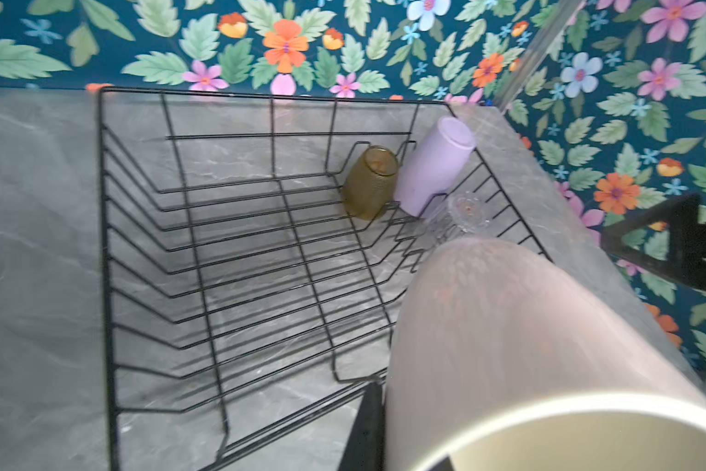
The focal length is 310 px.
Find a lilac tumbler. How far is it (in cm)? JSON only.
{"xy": [430, 171], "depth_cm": 42.4}
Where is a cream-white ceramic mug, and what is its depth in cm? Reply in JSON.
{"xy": [531, 388], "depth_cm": 5.4}
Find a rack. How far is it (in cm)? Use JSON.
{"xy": [255, 286], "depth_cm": 36.4}
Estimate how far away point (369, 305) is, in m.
0.405
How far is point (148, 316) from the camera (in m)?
0.312
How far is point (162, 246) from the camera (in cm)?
35.0
